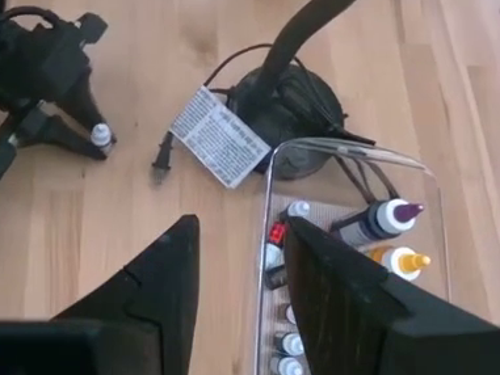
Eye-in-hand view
Which direction, right or left, in the image should the bottle at pixel column 377, row 224 be carried to place it onto the white cap at pixel column 289, row 349? Left.
If I nudge the bottle at pixel column 377, row 224 horizontally to increase its separation from the gripper, does it move left or right? Right.
Turn the image a quarter turn counterclockwise. Which of the bottle at pixel column 377, row 224 or the white cap at pixel column 289, row 349 would then be further left? The bottle.
